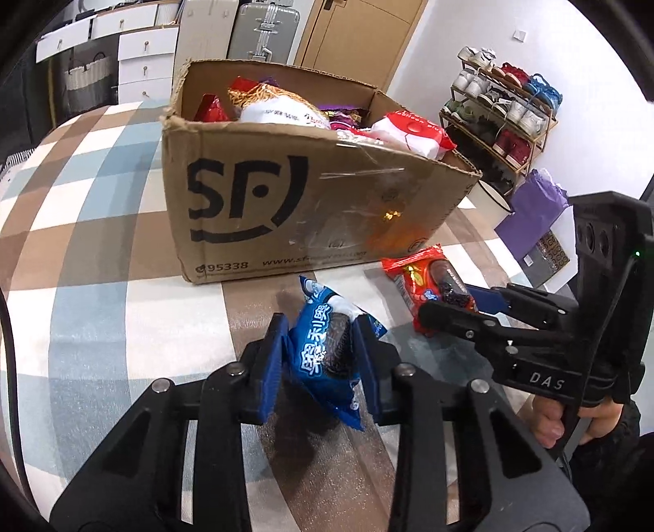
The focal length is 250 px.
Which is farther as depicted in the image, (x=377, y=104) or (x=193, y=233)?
(x=377, y=104)

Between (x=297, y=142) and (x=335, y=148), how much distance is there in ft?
0.06

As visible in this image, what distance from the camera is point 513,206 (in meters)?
1.05

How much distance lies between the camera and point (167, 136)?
0.228 ft

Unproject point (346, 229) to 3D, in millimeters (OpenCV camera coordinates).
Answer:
(15, -16, 148)

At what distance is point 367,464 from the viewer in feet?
0.34

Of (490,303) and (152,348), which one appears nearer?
(152,348)

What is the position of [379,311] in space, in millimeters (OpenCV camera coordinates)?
(41, 38, 171)

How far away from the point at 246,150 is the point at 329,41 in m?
2.19

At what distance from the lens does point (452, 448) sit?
0.372 feet

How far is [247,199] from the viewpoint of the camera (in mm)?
106

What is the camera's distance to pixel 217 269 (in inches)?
5.42

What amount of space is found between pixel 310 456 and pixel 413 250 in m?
0.17

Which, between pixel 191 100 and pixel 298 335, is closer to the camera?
pixel 298 335

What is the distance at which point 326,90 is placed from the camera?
21.0 cm

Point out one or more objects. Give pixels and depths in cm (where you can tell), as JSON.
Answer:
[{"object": "blue Oreo packet", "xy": [325, 356], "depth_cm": 10.0}, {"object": "checked desk", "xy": [102, 295]}]

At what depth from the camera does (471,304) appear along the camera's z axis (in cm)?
15.9

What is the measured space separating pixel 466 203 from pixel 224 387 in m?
0.41
